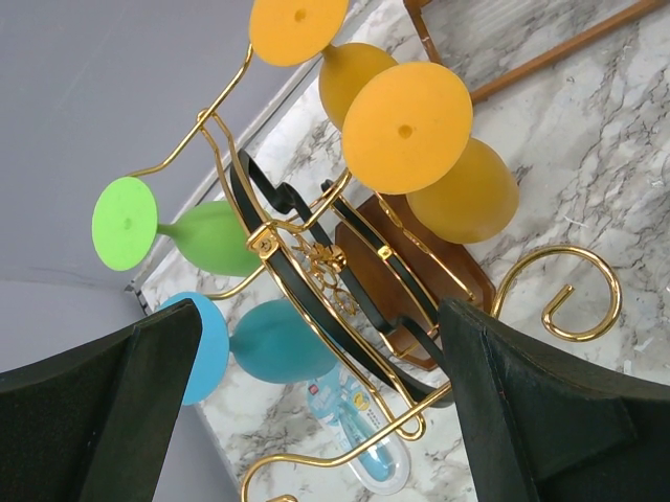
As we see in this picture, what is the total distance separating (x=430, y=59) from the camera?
0.479 m

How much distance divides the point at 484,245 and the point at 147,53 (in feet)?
1.509

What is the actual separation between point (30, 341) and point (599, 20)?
79.8 centimetres

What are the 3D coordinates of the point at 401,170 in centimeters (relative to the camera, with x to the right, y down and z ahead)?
(3.4, -4.6, 22.2)

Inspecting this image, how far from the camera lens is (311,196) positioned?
22.81 inches

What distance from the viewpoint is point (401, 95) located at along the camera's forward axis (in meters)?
0.227

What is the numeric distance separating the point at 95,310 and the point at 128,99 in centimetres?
35.0

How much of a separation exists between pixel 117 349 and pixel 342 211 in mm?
372

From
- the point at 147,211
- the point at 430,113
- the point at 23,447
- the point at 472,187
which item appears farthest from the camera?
the point at 147,211

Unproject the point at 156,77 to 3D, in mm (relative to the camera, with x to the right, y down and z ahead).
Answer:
(-233, -228, 519)

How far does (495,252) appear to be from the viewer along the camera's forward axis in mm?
454

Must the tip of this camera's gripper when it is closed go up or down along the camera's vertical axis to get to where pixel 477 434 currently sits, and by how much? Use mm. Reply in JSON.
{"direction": "down", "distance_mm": 31}

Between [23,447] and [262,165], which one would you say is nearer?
[23,447]

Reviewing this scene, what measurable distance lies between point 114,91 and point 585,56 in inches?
21.60

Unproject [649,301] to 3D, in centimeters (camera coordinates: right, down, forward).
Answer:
(29.4, 4.3, 38.4)

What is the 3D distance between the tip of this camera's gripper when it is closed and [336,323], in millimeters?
78

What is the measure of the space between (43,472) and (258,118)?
0.640 m

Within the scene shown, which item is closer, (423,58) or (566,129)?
(566,129)

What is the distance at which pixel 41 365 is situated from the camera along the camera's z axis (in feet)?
0.283

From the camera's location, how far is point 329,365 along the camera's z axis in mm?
393

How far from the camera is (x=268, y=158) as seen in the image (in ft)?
2.057

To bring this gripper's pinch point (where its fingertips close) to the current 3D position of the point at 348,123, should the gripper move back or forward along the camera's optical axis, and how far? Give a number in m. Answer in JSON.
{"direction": "forward", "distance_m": 0.092}

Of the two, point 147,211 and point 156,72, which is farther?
point 156,72

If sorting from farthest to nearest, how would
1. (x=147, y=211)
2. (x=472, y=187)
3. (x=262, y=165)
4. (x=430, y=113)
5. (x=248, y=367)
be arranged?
(x=262, y=165) → (x=248, y=367) → (x=147, y=211) → (x=472, y=187) → (x=430, y=113)

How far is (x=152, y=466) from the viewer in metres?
0.110

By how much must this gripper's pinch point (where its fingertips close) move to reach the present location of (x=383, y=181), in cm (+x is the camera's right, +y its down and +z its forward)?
(3.2, -6.0, 7.6)

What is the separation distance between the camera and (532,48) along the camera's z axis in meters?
0.470
